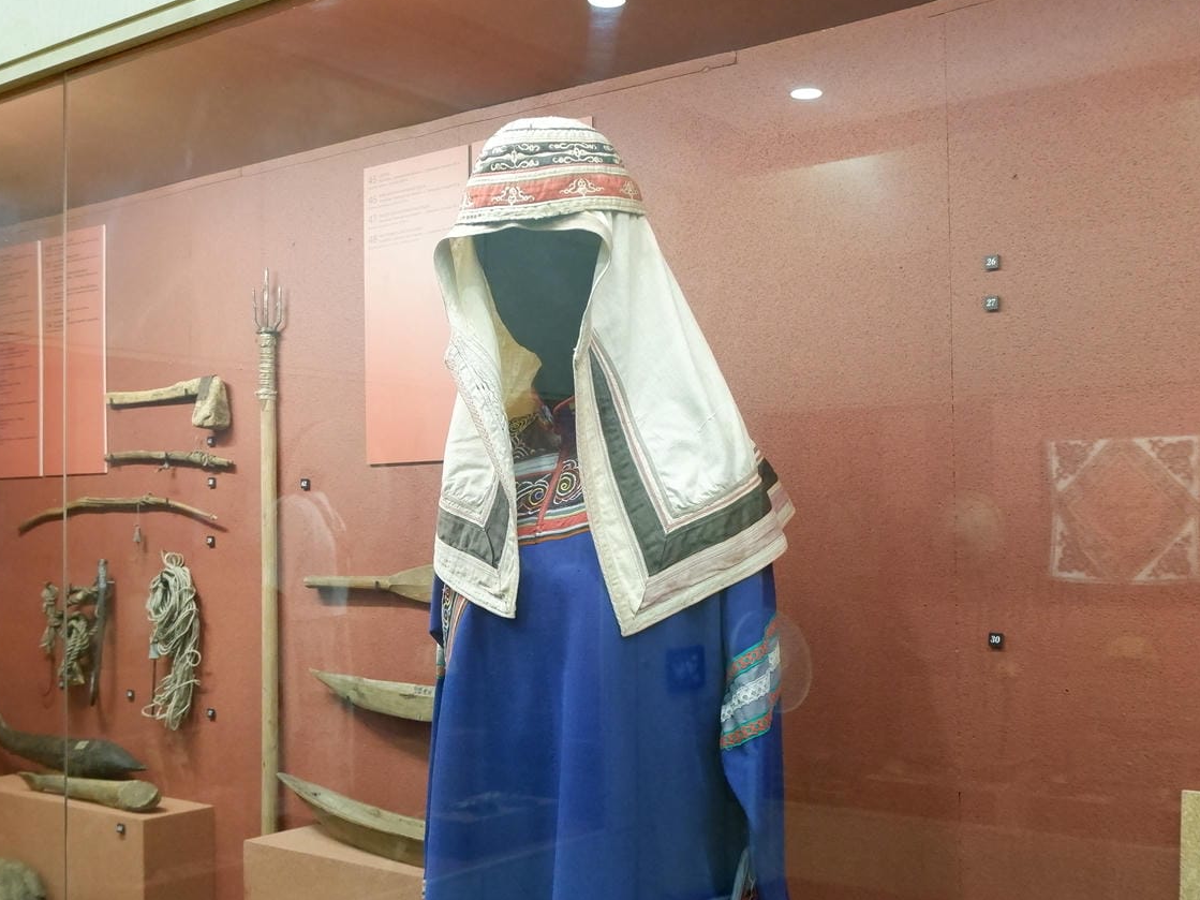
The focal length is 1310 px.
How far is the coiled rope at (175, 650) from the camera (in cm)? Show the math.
Edge pixels: (177, 553), (170, 730)
True span: about 33.3 cm
Span in the image = sqrt((177 - 170)^2 + (730 - 553)^2) = 177 px
Distance from the camera = focal length * true span / span in the image = 1310 * 33.3 / 177 = 246.5 cm
